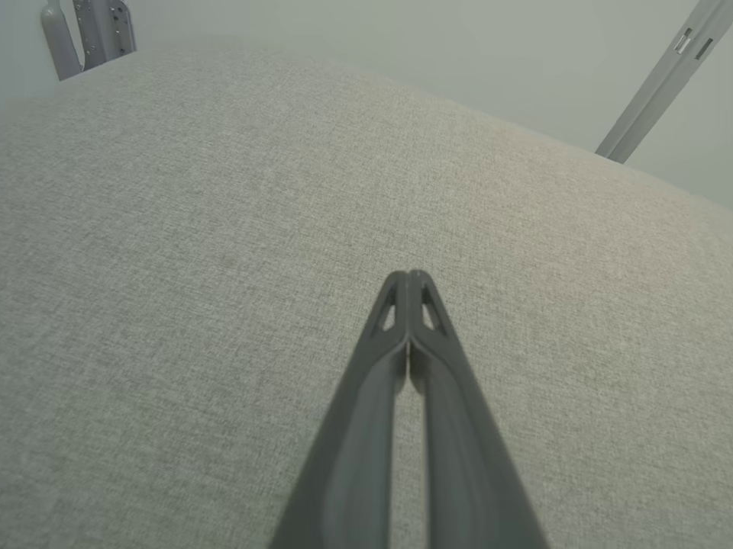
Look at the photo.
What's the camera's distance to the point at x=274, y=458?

It's about 14.3 centimeters away.

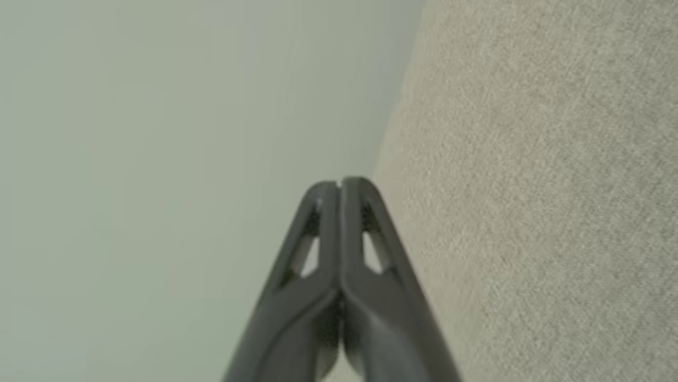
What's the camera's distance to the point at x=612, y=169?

It's about 19.6 centimeters away.

